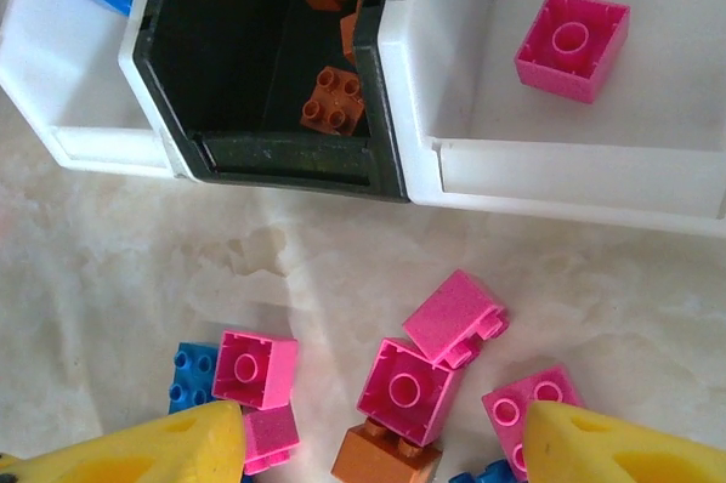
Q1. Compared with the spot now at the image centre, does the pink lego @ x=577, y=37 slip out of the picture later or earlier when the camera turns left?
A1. earlier

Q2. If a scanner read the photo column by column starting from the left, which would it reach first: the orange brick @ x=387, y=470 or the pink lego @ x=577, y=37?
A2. the orange brick

